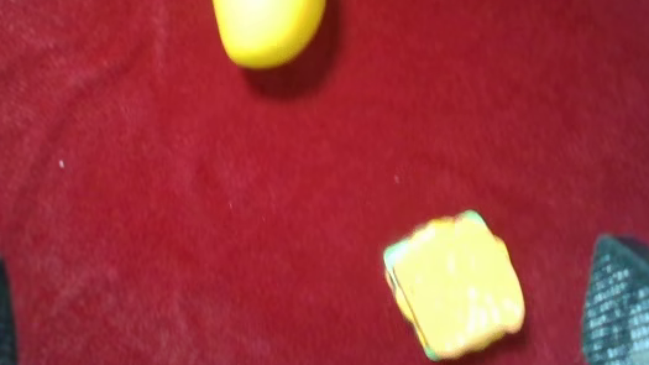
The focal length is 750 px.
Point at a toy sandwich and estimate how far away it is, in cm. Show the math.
Location: (451, 275)
Opposite edges: (401, 312), (509, 258)
Apparent size = √((509 − 401)² + (312 − 258)²) = 121 px
Actual size ≈ 5.6 cm
Distance from the camera = focal length × actual size / apparent size = 750 × 5.6 / 121 = 34.7 cm
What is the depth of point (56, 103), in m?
0.388
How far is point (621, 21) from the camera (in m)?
0.405
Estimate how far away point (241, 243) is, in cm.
37.7
